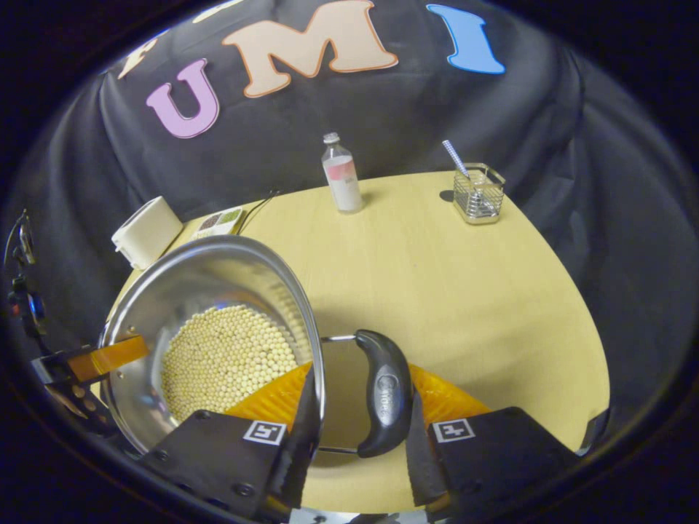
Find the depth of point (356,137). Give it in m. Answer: 0.528 meters
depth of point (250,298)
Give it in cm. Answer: 21.2 centimeters
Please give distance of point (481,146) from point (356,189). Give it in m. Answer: 0.392 meters
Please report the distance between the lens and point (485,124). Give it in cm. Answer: 43.8 centimeters
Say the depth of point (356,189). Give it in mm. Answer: 479 millimeters
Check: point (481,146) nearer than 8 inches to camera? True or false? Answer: false
